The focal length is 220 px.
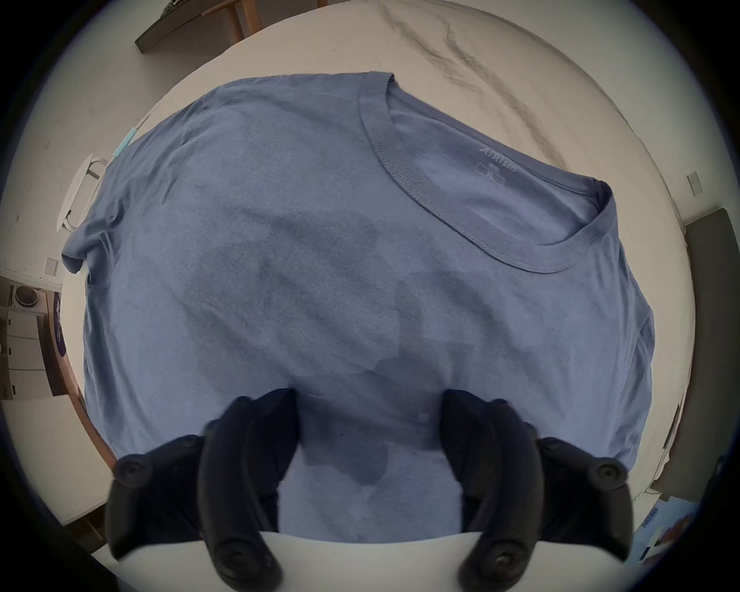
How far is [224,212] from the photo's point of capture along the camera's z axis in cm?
10.5

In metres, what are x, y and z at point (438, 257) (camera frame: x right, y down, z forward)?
(0.034, -0.020, 0.106)

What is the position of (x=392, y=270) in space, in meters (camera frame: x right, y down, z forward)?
(0.011, -0.013, 0.105)

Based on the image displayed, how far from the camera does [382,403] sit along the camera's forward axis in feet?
0.323

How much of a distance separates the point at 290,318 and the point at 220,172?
0.112m

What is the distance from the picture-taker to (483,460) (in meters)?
0.058

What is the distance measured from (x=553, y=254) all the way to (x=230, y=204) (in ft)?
0.681

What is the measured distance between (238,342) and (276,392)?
32mm

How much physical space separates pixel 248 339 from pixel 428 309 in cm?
9.1

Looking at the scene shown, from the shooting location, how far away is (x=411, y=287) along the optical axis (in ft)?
0.342

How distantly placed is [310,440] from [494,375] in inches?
4.09

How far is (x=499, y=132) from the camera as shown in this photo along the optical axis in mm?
121

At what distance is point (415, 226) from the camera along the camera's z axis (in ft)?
0.353

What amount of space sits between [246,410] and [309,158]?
0.133 m

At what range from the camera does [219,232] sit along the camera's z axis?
10.4cm

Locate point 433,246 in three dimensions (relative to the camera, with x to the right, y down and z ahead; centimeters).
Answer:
(3.2, -2.6, 10.7)

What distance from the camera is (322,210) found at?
107 mm

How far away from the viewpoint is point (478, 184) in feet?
0.369
